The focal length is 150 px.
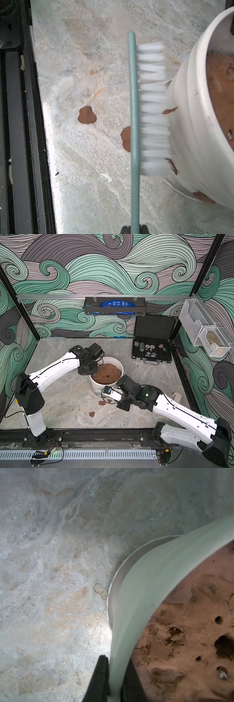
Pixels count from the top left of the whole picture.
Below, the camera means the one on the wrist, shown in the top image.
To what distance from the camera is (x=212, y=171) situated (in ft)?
0.301

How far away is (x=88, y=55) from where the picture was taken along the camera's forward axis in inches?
10.78

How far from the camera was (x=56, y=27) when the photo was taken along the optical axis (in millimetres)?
279

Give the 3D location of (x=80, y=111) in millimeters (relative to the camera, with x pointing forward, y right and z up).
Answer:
(255, -60, 8)

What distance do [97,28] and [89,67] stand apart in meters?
0.074

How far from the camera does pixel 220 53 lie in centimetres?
14.2

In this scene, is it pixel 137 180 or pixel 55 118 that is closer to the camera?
pixel 137 180

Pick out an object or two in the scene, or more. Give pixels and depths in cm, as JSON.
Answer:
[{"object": "brush", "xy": [153, 118], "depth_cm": 8.6}]

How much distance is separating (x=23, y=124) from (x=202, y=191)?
0.851 ft

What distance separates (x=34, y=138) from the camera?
24.6 centimetres

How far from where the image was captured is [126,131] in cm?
25.1

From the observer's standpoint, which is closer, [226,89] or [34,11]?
[226,89]

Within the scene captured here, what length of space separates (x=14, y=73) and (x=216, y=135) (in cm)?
29.9

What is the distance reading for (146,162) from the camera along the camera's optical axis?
80 mm

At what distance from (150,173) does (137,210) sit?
0.018m

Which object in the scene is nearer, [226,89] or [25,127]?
[226,89]

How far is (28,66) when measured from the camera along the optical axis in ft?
0.876

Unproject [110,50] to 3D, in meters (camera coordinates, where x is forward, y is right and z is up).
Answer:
(0.278, -0.011, 0.114)
